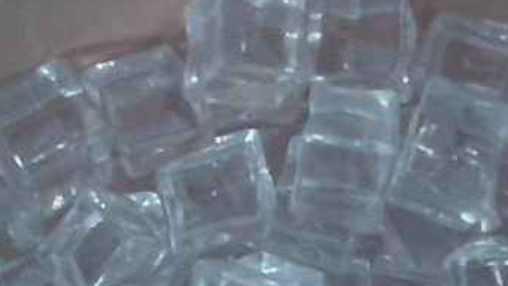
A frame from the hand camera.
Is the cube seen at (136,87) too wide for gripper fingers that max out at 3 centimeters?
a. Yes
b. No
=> b
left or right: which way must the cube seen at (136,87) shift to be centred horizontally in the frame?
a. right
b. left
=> a
